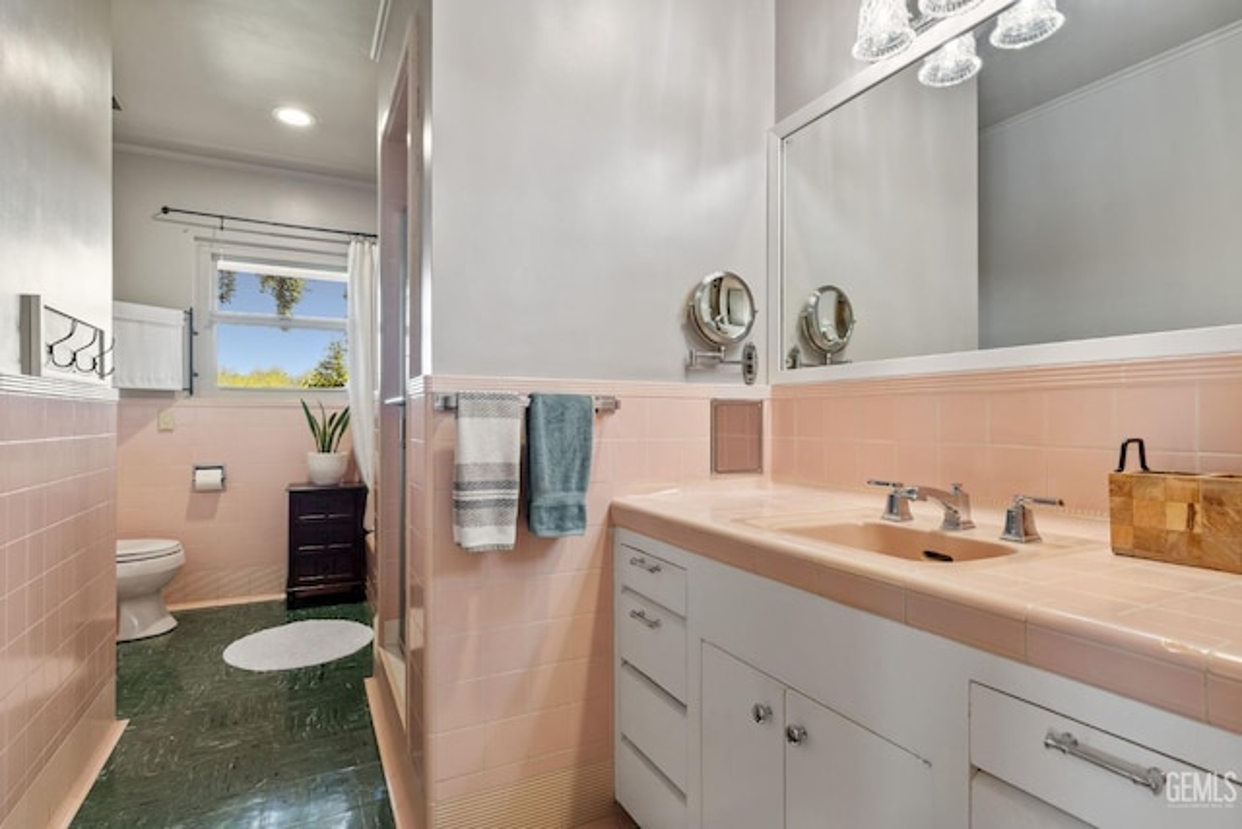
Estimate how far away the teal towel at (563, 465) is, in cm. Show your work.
Opposite edges: (561, 393), (557, 538)
True size ≈ 36.7 cm
Apparent size = √((561 − 557)² + (538 − 393)²) = 145 px
Focal length ≈ 600 px
Depth = focal length × true size ÷ apparent size = 600 × 36.7 ÷ 145 = 151.9 cm
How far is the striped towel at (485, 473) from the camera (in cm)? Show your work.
Opposite edges: (491, 392), (485, 552)
True size ≈ 38.0 cm
Apparent size = √((491 − 485)² + (552 − 392)²) = 160 px
Depth = focal length × true size ÷ apparent size = 600 × 38.0 ÷ 160 = 142.5 cm
